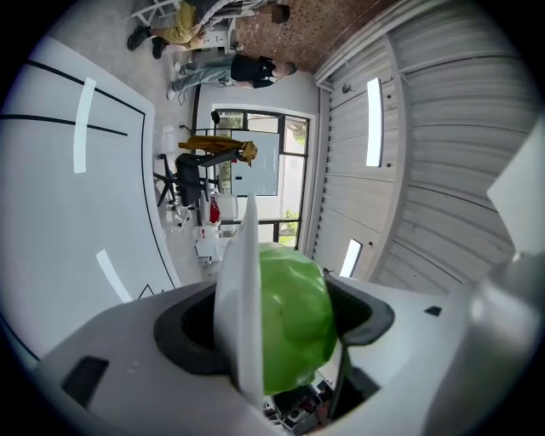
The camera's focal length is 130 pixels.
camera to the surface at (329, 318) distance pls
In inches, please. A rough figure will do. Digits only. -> 2
